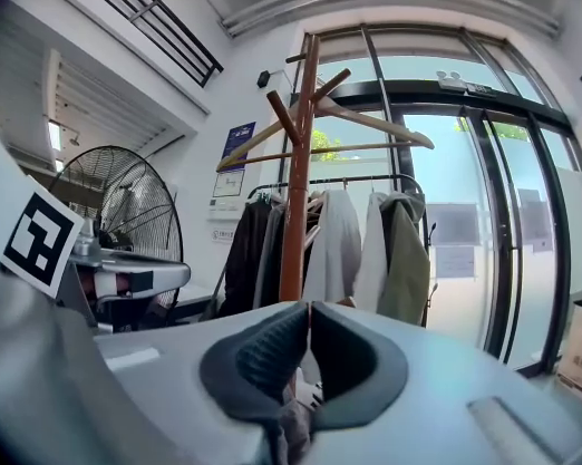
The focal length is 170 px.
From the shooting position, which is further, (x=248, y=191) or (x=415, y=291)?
(x=248, y=191)

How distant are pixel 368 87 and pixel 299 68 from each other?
1.021 meters

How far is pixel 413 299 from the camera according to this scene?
42.4 centimetres

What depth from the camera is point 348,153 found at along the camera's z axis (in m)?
1.252

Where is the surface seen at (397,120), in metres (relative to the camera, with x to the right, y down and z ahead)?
(0.873, -0.931, 1.062)

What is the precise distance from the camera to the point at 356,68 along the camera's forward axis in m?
1.300

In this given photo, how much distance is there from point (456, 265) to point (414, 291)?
826 millimetres

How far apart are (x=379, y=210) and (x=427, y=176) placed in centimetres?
80.7

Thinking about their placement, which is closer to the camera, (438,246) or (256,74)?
(438,246)

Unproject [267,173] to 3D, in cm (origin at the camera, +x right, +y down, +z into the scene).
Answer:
(-18.5, -44.1, 121.6)

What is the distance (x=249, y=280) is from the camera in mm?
725

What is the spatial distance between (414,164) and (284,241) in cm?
130.5

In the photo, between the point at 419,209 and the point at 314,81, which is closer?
the point at 314,81

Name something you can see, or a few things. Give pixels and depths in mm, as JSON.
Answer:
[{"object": "pole", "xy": [298, 180], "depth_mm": 241}]

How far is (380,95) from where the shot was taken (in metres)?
1.086

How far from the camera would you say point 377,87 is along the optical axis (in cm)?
109.0

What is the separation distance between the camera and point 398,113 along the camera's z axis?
41.82 inches

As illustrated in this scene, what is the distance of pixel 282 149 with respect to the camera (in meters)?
1.402
